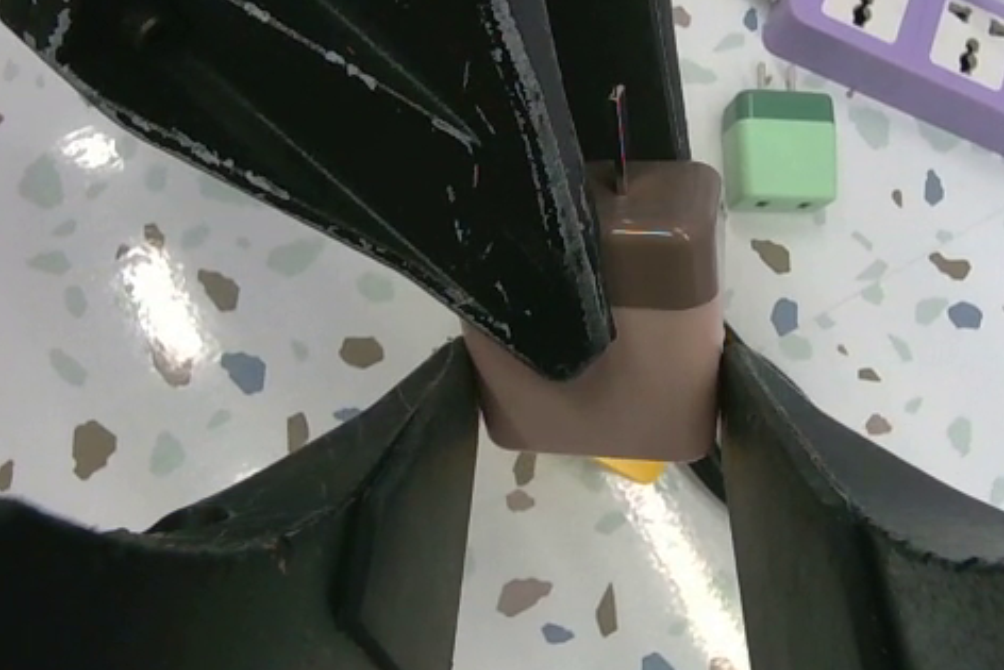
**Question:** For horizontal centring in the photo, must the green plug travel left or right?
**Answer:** Left.

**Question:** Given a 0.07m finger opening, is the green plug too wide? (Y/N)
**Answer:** N.

